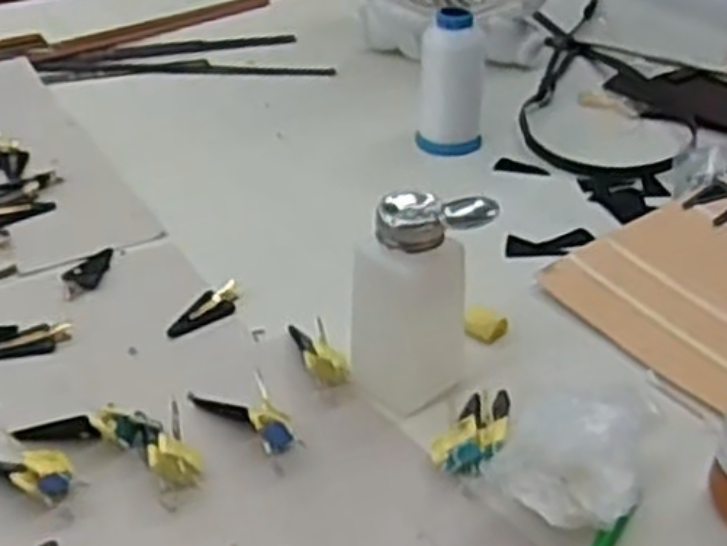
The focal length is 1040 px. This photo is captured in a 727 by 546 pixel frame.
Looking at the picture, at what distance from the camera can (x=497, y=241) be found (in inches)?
30.73

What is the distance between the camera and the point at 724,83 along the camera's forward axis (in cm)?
102.4

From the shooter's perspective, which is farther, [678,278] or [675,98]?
[675,98]

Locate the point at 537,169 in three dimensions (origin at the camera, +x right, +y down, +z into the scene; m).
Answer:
(0.153, -0.091, 0.898)

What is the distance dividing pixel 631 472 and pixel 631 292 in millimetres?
227

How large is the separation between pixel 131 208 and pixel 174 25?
0.403 metres

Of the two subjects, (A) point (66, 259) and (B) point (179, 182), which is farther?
(B) point (179, 182)

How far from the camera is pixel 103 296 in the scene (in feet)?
2.386

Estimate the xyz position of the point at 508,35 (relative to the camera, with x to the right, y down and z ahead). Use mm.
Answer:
(151, -246, 1053)

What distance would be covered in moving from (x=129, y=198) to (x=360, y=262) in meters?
0.308

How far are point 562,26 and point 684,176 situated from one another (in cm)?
37.9

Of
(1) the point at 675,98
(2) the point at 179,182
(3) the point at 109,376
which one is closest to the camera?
(3) the point at 109,376

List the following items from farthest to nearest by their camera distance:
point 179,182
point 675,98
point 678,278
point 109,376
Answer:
point 675,98 > point 179,182 > point 678,278 > point 109,376

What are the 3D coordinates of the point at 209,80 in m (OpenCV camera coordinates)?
(-0.154, -0.196, 1.052)

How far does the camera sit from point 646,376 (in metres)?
0.652

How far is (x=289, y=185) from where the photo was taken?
86.9cm

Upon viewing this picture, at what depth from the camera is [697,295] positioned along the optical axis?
2.341 feet

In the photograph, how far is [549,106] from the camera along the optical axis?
40.02 inches

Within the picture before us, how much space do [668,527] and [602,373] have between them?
13.6 cm

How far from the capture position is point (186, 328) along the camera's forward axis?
700 millimetres

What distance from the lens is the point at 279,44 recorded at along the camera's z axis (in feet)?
3.730

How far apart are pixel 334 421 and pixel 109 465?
5.03 inches
